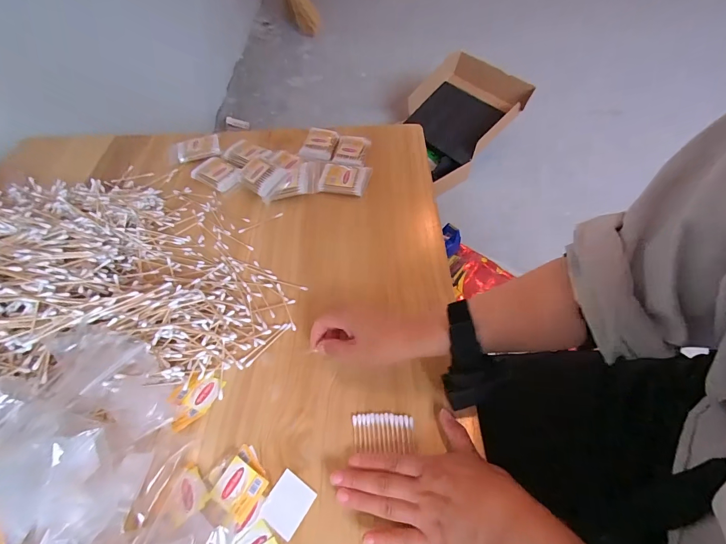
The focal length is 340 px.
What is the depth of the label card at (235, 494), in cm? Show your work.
Endpoints: (255, 470), (222, 509)
Actual size: about 4.8 cm
Size in the image = sqrt((255 - 222)^2 + (509 - 470)^2) = 51 px
Depth = focal length * actual size / size in the image = 340 * 4.8 / 51 = 32.0 cm
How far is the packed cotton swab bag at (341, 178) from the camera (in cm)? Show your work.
Endpoints: (320, 176), (367, 182)
Actual size: about 7.8 cm
Size in the image = sqrt((367 - 320)^2 + (182 - 176)^2) = 47 px
Depth = focal length * actual size / size in the image = 340 * 7.8 / 47 = 56.4 cm
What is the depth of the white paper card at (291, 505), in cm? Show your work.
Endpoints: (303, 481), (271, 528)
Actual size: about 5.3 cm
Size in the image = sqrt((303 - 271)^2 + (528 - 481)^2) = 57 px
Depth = focal length * actual size / size in the image = 340 * 5.3 / 57 = 31.6 cm
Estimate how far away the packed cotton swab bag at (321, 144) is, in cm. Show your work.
Endpoints: (325, 129), (313, 159)
Actual size: about 5.9 cm
Size in the image = sqrt((325 - 313)^2 + (159 - 129)^2) = 32 px
Depth = focal length * actual size / size in the image = 340 * 5.9 / 32 = 62.7 cm
